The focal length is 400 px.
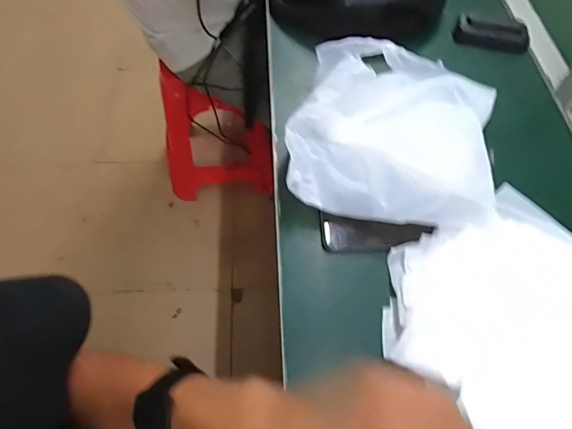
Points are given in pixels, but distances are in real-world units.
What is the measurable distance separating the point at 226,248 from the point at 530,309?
1.00m

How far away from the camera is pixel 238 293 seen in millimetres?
1225

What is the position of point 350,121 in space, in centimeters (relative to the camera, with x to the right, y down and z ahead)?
(7.7, -11.2, 49.3)

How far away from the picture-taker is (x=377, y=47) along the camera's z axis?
1.683 feet

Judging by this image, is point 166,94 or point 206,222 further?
point 206,222

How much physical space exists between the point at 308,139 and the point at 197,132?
112.2 cm

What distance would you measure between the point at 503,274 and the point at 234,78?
0.76m

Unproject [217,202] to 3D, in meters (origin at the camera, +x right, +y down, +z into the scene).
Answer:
(-0.238, -0.041, 1.366)

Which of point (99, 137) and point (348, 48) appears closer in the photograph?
point (348, 48)

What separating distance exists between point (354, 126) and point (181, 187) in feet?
3.18

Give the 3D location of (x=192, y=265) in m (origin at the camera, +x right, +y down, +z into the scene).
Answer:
(-0.307, 0.168, 1.275)

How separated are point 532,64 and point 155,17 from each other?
0.74 metres

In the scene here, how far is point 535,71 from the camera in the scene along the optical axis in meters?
0.61

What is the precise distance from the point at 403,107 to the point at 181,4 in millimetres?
571

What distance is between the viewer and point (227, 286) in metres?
1.23

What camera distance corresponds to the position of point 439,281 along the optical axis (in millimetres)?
407

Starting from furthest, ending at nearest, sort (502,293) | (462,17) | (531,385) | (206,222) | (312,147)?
(206,222), (462,17), (312,147), (502,293), (531,385)

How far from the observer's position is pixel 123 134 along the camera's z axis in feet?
7.45

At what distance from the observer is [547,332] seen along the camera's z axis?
380 millimetres

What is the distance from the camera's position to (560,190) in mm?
520

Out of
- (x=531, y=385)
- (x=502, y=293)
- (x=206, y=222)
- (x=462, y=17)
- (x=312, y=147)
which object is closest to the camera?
(x=531, y=385)

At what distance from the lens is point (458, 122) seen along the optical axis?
495 mm

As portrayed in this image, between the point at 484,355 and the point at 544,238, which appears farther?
the point at 544,238
